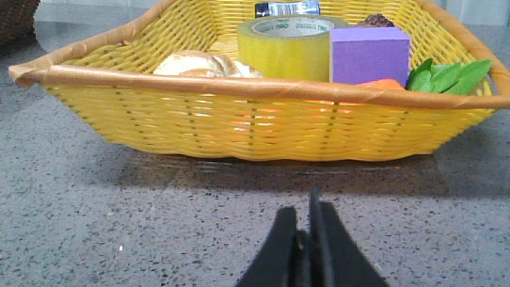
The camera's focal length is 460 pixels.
the tape from gripper fingertips: 30 centimetres
purple block (x, y): (x=368, y=55)
the yellow basket at (x=272, y=112) left/right from fingers: 2 centimetres left
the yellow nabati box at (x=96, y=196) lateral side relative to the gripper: No yellow nabati box in view
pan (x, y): No pan in this image
